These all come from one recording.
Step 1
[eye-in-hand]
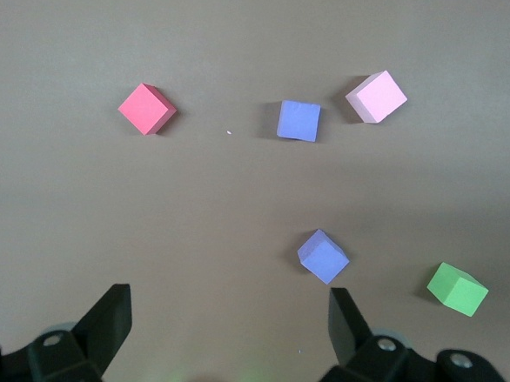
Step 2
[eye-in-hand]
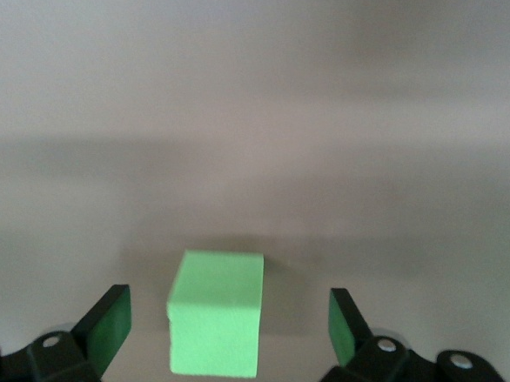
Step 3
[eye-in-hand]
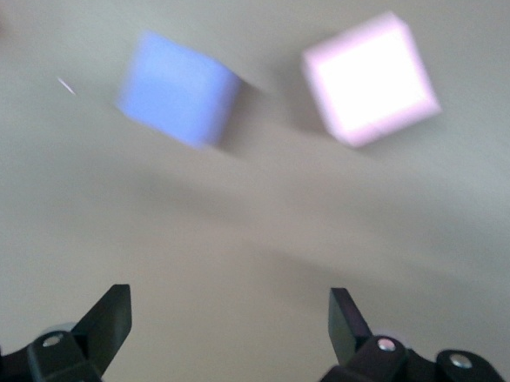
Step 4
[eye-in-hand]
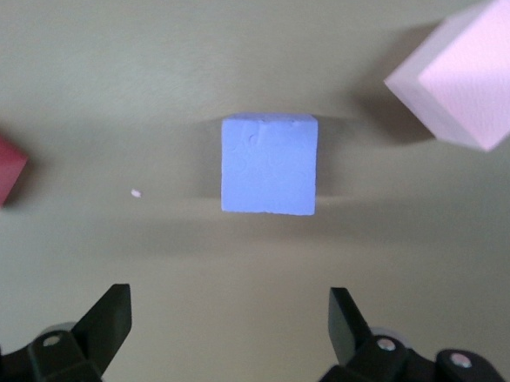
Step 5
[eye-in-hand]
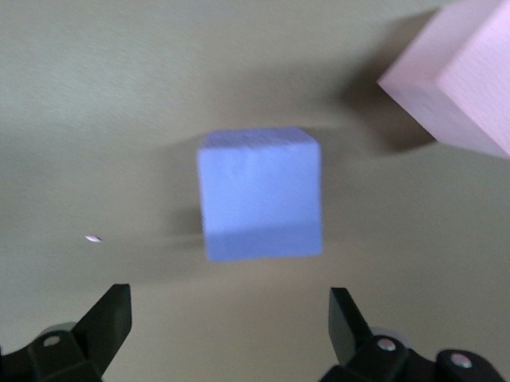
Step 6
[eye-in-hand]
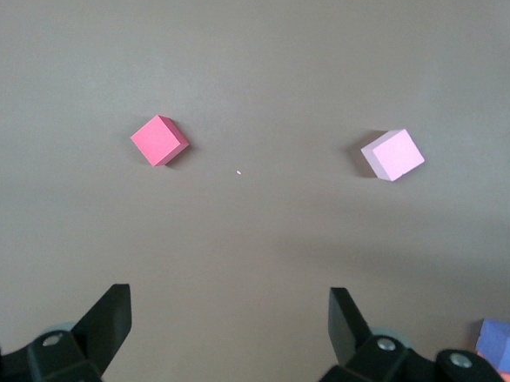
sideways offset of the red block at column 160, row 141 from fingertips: left by 137 mm
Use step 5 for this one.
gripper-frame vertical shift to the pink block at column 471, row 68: up by 111 mm
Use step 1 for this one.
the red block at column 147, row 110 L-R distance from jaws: left by 160 mm
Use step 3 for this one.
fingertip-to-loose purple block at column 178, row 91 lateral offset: left by 40 mm
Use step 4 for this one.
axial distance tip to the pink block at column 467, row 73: 24 mm
